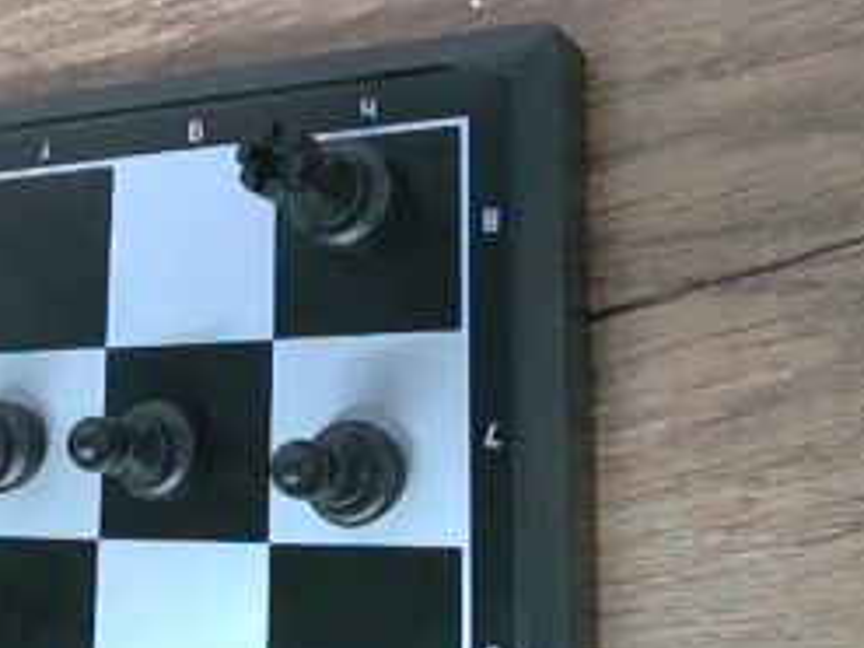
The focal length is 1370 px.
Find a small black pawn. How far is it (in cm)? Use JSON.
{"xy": [348, 471], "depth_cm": 19.8}
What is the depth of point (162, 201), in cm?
23.1
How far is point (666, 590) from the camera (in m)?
0.200
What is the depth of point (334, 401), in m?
0.211
